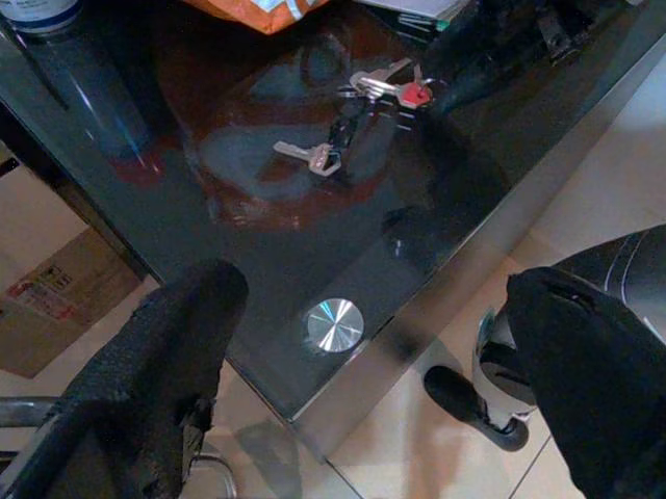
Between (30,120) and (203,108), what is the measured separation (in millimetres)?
127

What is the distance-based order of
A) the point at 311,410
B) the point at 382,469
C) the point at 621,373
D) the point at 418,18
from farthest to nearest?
the point at 382,469 → the point at 418,18 → the point at 311,410 → the point at 621,373

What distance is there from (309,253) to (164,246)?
0.086 metres

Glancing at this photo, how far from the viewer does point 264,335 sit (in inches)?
8.81

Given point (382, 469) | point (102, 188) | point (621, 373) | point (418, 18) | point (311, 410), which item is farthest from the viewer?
point (382, 469)

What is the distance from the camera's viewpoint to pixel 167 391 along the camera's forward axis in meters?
0.066

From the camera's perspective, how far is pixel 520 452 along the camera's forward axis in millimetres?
699

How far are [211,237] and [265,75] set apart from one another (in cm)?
13.8

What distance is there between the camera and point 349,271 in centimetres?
23.9

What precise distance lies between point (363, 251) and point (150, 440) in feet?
0.620

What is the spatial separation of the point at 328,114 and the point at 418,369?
0.579 meters

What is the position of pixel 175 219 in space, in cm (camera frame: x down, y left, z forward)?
(-1.8, 9.8, 25.9)

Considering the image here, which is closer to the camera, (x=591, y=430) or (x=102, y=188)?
(x=591, y=430)

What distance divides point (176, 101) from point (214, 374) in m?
0.273

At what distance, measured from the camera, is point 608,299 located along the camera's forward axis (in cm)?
7.8

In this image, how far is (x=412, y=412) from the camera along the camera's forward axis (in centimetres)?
72.9

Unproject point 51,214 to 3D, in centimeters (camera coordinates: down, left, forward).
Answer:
(-5.4, 44.2, 65.5)

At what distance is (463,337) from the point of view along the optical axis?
30.38 inches

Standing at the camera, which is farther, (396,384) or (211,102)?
(396,384)

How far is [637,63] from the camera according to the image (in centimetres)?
31.1

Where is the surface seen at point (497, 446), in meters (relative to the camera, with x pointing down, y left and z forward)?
(0.329, -0.269, 0.705)

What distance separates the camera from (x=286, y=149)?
0.276 metres

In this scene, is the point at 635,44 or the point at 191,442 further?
the point at 635,44
